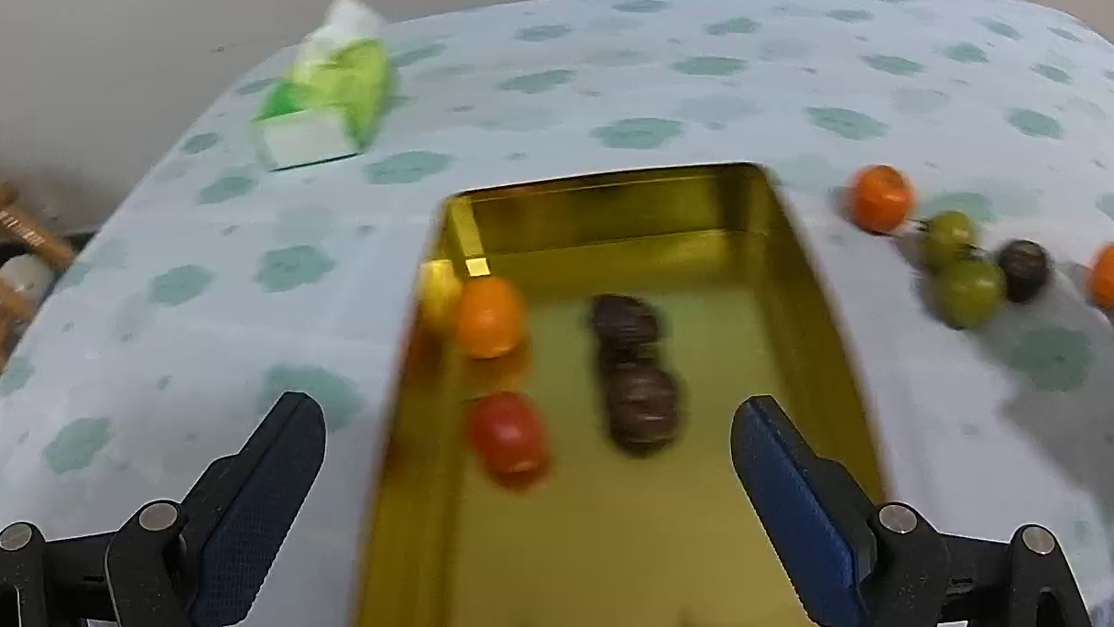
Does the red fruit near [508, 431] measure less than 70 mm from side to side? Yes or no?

yes

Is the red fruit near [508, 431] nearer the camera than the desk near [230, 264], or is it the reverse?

the red fruit

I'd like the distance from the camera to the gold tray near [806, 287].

approximately 22.7 cm

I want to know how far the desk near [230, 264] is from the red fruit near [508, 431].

approximately 27.1 cm

